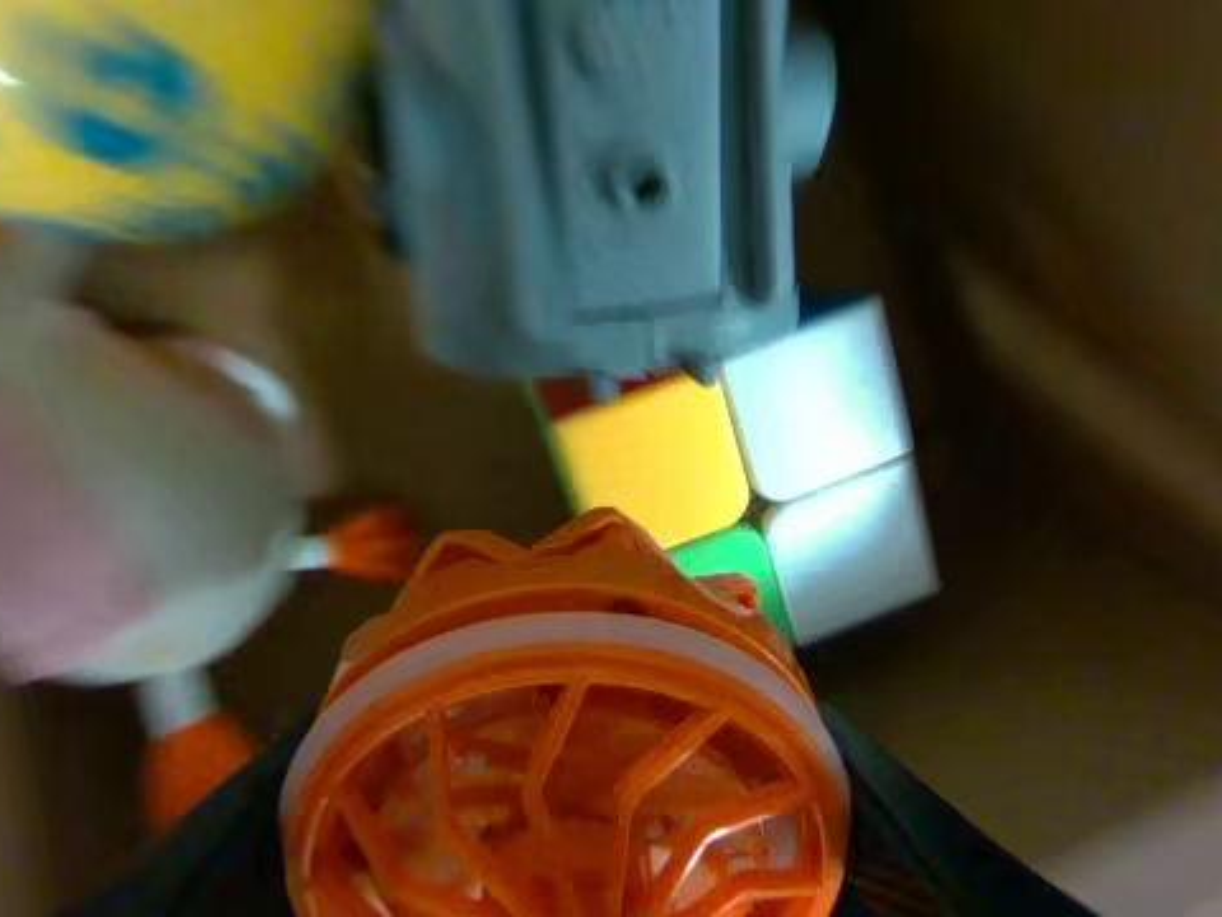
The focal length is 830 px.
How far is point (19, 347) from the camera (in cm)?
11.3
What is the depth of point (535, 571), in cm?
8.1
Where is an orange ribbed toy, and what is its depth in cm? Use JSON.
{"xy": [568, 755], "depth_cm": 7.5}
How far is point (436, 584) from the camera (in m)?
0.086
